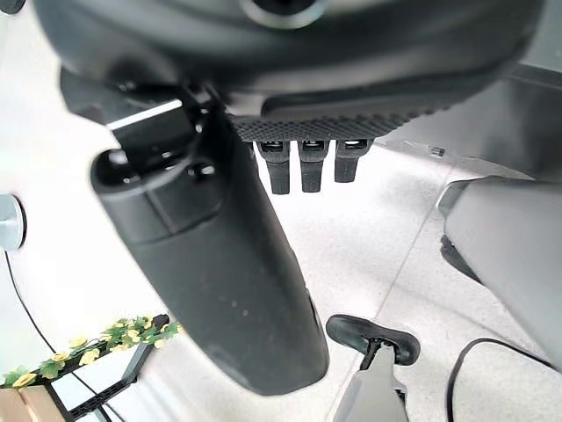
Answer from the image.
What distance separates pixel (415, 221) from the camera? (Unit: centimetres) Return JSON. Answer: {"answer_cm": 52.7}
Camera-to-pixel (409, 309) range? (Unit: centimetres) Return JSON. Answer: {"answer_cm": 53.9}
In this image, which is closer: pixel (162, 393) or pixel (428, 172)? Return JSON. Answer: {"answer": "pixel (428, 172)"}
